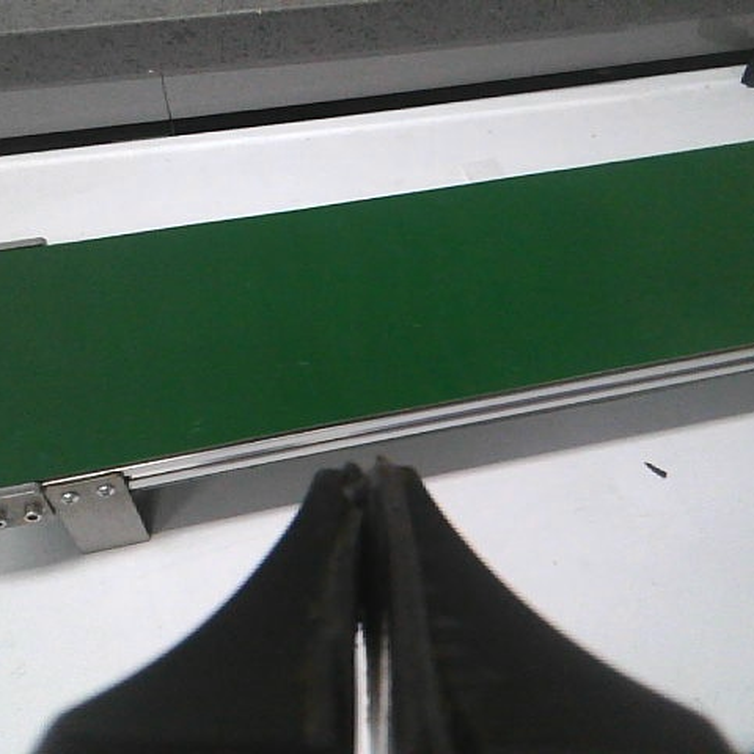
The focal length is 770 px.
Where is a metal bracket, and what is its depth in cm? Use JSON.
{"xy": [96, 509], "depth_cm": 35.7}
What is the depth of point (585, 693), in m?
0.064
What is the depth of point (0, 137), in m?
0.572
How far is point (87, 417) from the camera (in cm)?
35.9
